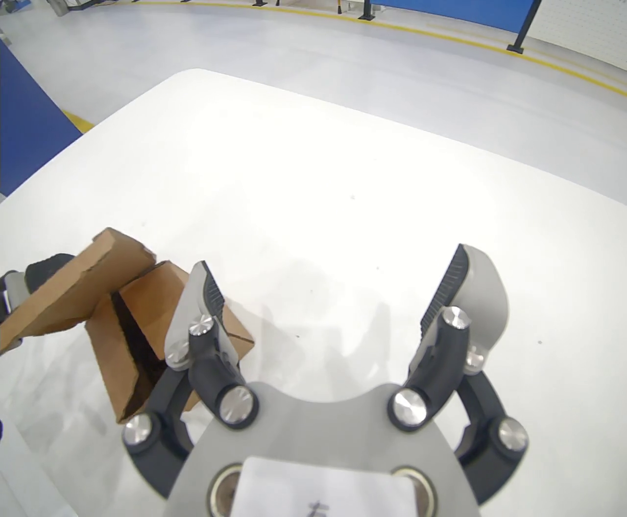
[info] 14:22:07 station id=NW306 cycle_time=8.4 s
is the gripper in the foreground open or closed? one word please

open

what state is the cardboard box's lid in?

the lid flap is open.

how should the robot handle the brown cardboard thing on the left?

grip it gently by a side or edge so the cardboard doesn't get crushed.

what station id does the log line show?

NW306

Let me know the depth of the white label @ (317, 495).

4.3 cm

What's the depth to the spot at (404, 370)?

21.5 cm

